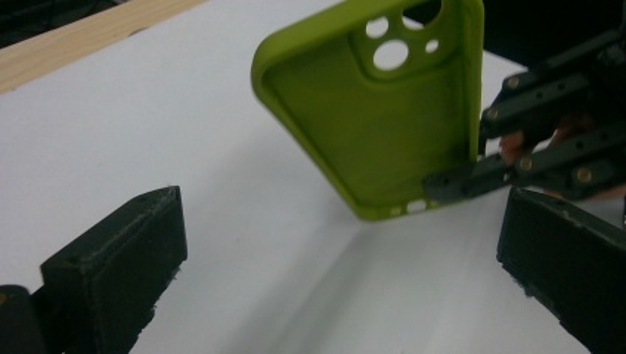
[request] Quick one: depth of the green case located at (384, 103)? Roughly is fine.
[reply] Close to 14 centimeters.
[request] The surface at (31, 137) is how far from the camera? Roughly is fine.
[reply] About 25 centimeters.
[request] Between the surface at (459, 21) and the green case located at (384, 103), how far is it? Roughly is fine.
[reply] The distance is about 4 centimeters.
[request] How far off is the surface at (369, 227) from whoever took this picture? Roughly is fine.
[reply] I'd estimate 24 centimeters.
[request] What's the depth of the surface at (98, 18) in this frame? Roughly is fine.
[reply] Roughly 38 centimeters.
[request] What's the depth to the surface at (310, 316)? Roughly is fine.
[reply] That's 20 centimeters.
